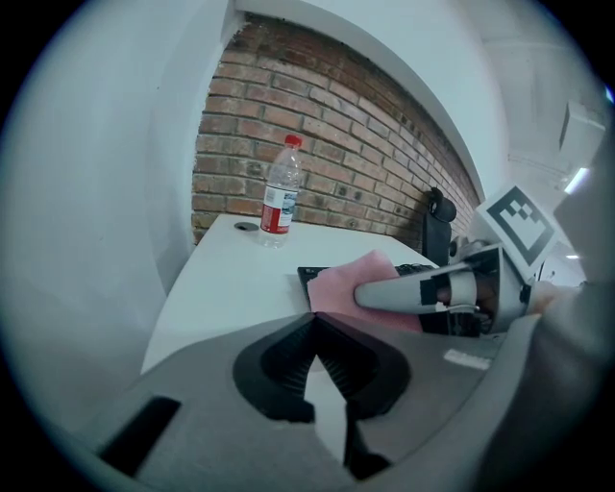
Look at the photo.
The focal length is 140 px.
Q: Point to the cloth.
A: (341, 282)
Q: Say whether the spot at pixel (400, 262) sits closer to the lens than the spot at pixel (299, 360) does. Reply YES or NO.
A: NO
